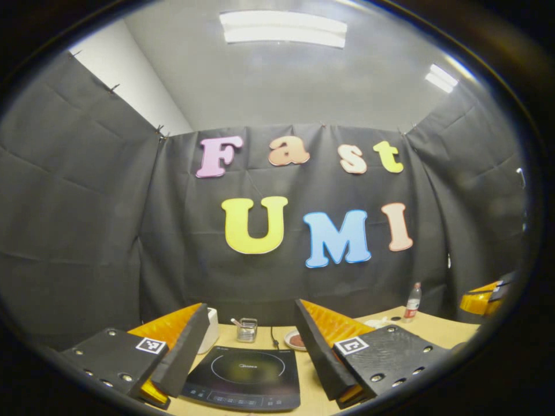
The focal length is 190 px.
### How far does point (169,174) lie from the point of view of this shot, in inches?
About 41.3 inches.

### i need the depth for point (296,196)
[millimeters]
It's 1020 millimeters away.

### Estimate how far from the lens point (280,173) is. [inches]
41.9 inches from the camera.

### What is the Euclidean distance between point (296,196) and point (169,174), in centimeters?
82.9 centimeters or so.

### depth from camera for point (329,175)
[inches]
42.1 inches, roughly.

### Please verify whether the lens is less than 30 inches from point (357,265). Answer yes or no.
no

